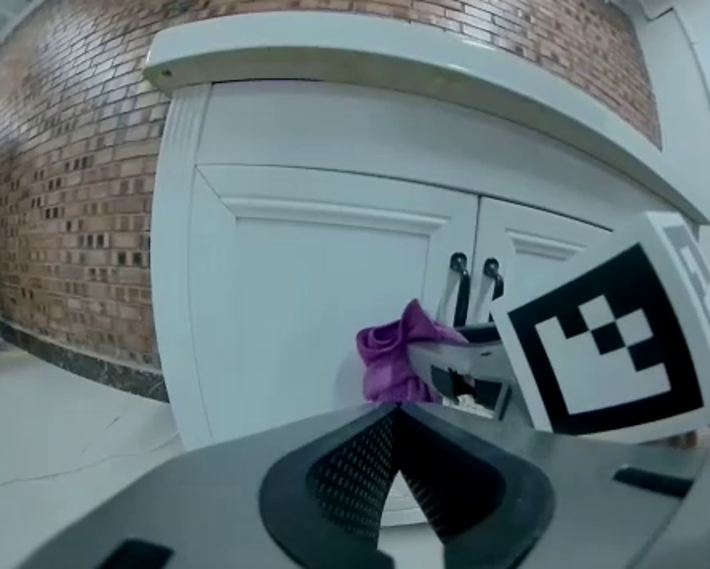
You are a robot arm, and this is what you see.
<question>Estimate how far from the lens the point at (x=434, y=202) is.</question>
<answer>21.9 centimetres</answer>
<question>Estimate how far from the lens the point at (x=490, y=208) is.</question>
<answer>21.9 centimetres</answer>
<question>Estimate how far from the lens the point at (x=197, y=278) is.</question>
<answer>22.9 centimetres</answer>
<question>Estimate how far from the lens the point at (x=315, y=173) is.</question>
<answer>21.5 centimetres</answer>
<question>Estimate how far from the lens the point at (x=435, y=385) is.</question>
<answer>14.8 centimetres</answer>
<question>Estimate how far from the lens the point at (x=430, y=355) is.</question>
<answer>15.4 centimetres</answer>
